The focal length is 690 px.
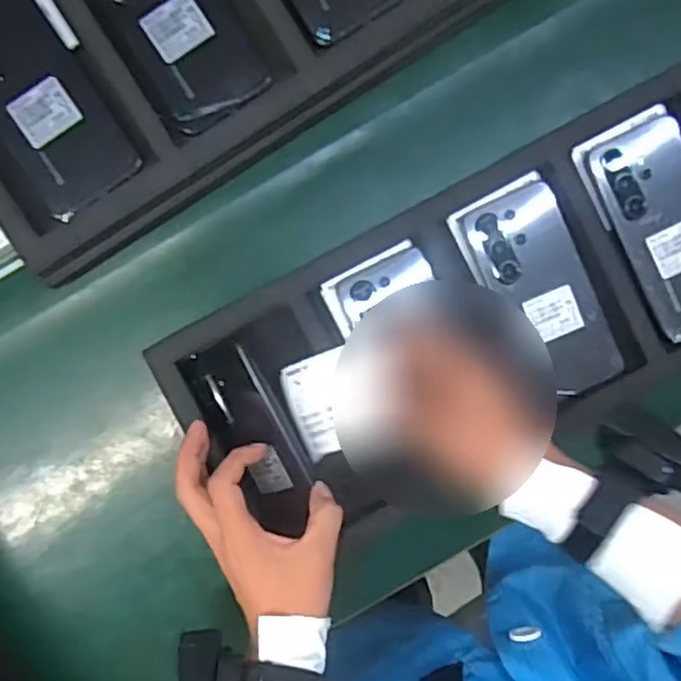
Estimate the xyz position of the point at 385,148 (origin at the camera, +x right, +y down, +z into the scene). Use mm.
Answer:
(34, -155, 580)

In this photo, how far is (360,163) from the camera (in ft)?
1.902

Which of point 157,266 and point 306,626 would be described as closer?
point 306,626

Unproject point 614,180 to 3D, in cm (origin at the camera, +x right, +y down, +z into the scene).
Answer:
(21.8, -12.7, 59.0)

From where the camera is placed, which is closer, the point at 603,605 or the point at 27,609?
the point at 603,605

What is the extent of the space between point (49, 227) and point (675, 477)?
1.461 feet

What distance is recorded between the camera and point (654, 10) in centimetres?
61.2

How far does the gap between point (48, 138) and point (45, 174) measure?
0.084 feet

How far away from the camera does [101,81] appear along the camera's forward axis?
0.494 m

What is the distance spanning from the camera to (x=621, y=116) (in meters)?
0.590

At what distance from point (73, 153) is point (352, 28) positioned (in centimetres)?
21.8

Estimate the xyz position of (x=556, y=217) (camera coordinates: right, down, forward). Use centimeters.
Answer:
(17.1, -9.7, 58.1)

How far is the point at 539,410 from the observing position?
1.519ft

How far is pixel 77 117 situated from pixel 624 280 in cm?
44.3

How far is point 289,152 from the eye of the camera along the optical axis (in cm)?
56.7

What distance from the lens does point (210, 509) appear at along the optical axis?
1.560 feet

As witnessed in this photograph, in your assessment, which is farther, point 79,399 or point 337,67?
point 79,399

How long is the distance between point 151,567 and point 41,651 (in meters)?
0.126

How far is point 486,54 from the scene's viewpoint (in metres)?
0.577

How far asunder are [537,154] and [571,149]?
0.031 meters

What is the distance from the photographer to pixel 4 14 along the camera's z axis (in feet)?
1.594
